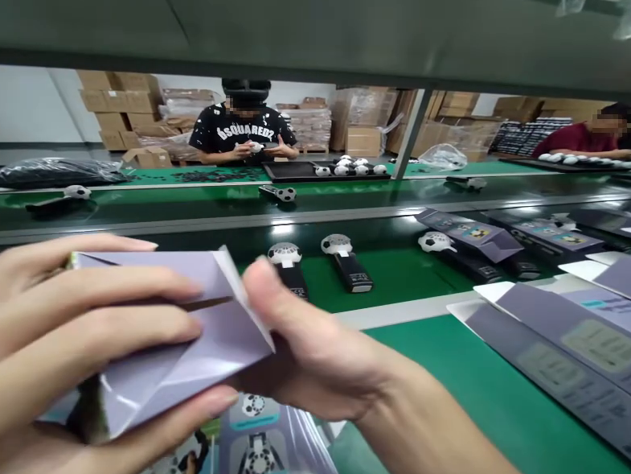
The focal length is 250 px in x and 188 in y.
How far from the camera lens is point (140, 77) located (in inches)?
164.77

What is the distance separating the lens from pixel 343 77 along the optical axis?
0.86m

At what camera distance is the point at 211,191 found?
1.37 m

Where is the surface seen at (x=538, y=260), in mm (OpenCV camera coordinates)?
(495, 69, 602)

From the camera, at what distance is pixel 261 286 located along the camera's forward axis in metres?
0.09

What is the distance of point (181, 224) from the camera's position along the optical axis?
1.22 m

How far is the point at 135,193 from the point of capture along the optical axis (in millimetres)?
986

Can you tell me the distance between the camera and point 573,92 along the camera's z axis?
1882 mm

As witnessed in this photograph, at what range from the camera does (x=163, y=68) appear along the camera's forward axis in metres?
0.85

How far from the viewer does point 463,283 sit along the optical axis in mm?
492

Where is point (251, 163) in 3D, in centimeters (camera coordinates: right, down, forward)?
(-36.8, -55.1, 137.0)
